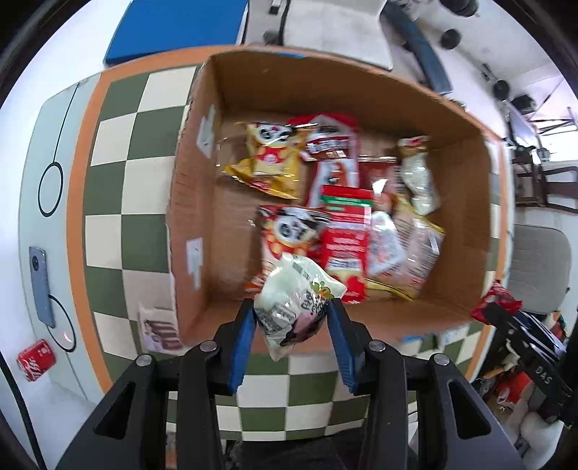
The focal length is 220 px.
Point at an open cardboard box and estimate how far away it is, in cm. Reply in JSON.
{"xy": [202, 253], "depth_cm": 20.9}
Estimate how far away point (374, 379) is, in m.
0.063
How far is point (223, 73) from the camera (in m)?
0.152
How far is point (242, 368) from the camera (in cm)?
7.9
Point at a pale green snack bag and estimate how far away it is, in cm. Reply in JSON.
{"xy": [294, 307], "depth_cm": 11.5}
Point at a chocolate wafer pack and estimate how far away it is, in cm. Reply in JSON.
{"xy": [159, 325], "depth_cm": 21.6}
